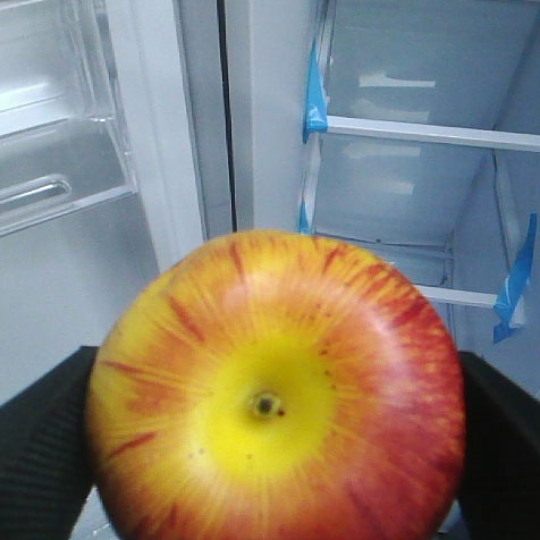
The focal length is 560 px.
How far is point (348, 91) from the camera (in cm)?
89.3
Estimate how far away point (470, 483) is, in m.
0.101
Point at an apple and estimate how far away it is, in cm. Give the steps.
Pixel: (275, 393)
Edges: (89, 385), (462, 385)
Apparent span = 462 − 89 = 373 px
Physical span ≈ 6.6 cm
Depth = focal length × physical span / apparent span = 560 × 6.6 / 373 = 9.9 cm
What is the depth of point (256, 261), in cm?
9.9
